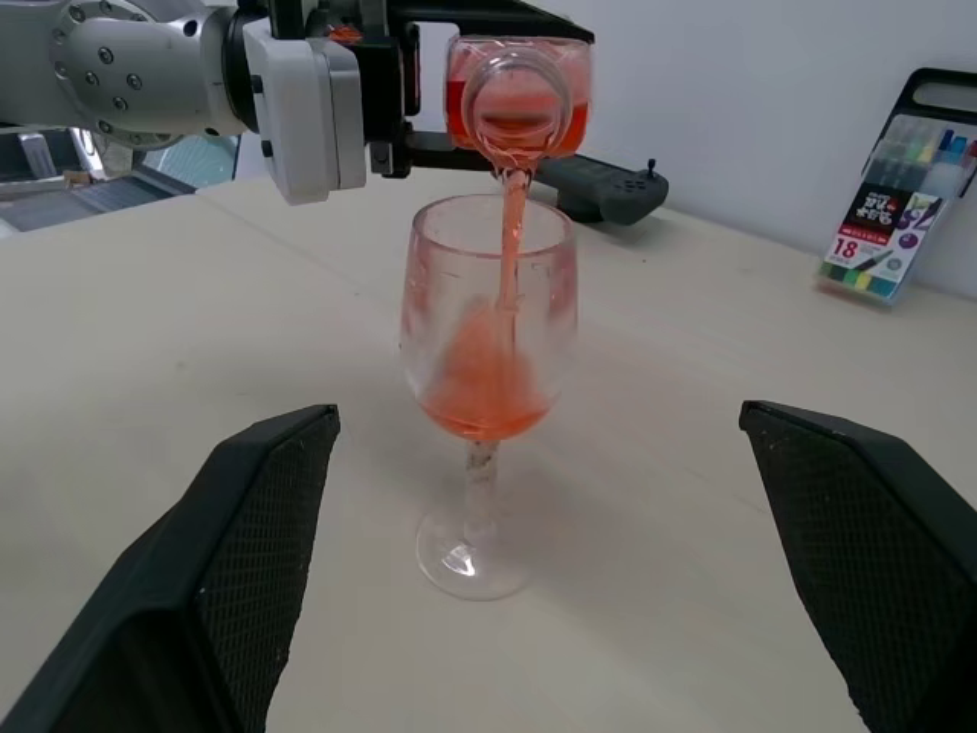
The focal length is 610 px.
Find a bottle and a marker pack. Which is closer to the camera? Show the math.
Bottle: at (516, 92), depth ~ 20.5 cm
Marker pack: at (921, 167), depth ~ 50.2 cm
Depths: 20.5 < 50.2
Closer: bottle
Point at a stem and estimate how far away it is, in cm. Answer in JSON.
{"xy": [483, 451], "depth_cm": 27.2}
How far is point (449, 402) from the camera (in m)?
0.233
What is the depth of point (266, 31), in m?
0.213
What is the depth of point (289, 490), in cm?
7.9
